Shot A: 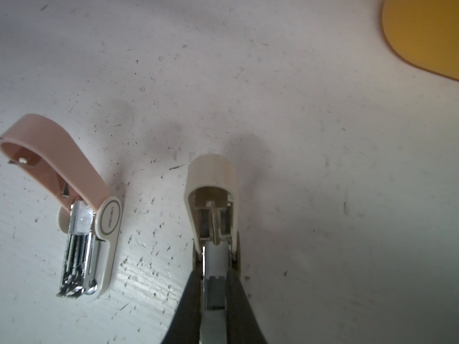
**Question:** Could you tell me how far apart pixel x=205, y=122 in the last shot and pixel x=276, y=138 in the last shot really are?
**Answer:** about 2.1 inches

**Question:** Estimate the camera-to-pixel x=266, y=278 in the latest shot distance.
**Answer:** about 5.2 inches

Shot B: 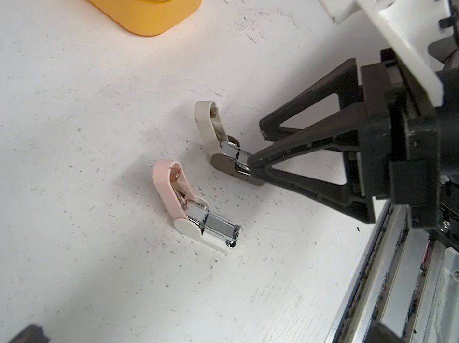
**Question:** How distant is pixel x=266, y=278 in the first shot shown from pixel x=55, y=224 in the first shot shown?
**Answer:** about 6.1 inches

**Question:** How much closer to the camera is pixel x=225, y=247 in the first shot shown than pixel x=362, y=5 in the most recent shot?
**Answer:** 1.8 inches

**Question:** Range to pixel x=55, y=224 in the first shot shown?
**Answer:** about 5.2 inches

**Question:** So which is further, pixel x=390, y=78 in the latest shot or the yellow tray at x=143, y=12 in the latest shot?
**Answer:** the yellow tray at x=143, y=12 in the latest shot

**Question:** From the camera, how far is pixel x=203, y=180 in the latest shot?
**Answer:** about 13.3 inches

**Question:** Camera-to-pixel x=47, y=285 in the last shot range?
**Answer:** about 9.8 inches

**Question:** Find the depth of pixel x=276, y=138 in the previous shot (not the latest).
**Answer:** about 5.8 inches

